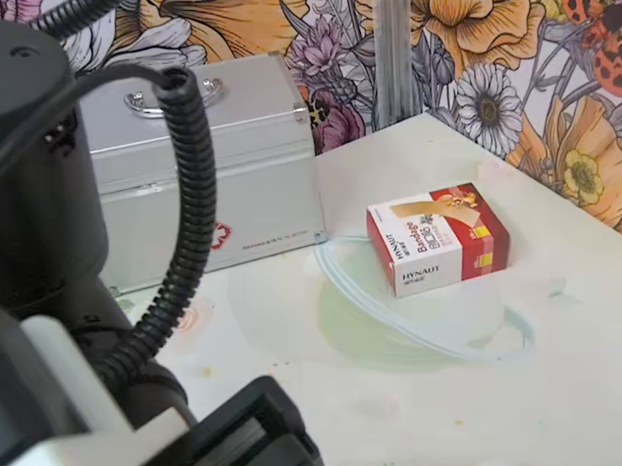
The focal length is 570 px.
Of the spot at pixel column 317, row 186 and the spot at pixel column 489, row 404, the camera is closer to the spot at pixel column 489, row 404.
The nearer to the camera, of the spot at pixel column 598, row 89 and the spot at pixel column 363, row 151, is the spot at pixel column 598, row 89.
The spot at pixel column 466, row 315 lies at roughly 55.7 cm from the camera.
